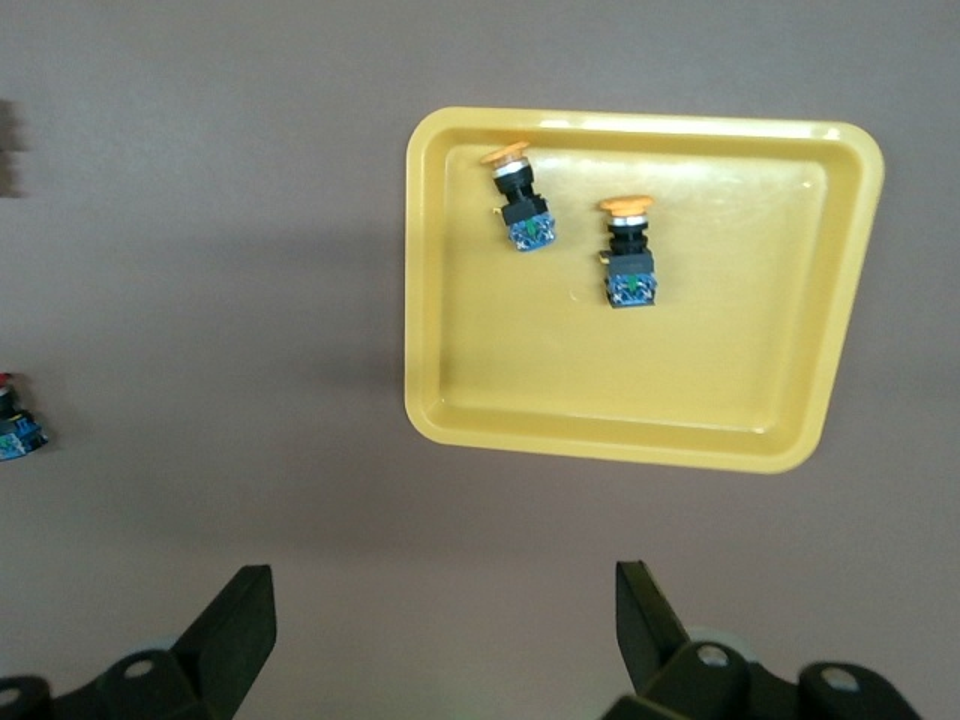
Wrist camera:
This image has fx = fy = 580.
The yellow tray located at (714,375) is approximately 33.2 centimetres in width.
The yellow tray located at (714,375) appears at a camera distance of 47.3 centimetres.
